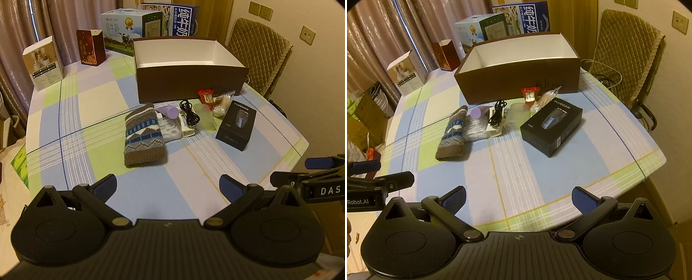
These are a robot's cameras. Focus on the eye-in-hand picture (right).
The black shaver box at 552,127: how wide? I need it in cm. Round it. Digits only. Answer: 9
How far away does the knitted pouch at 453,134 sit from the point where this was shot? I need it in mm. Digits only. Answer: 352
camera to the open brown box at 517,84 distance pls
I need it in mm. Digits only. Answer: 415
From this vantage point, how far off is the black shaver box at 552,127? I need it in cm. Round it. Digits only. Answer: 32
